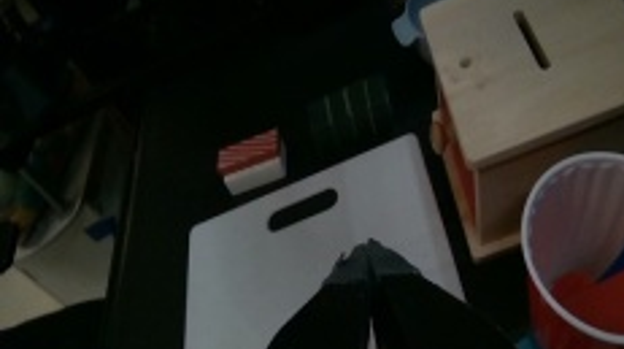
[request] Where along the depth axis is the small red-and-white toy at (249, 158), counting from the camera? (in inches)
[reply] About 18.6 in
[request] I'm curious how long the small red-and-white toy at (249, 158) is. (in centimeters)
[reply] About 7.3 cm
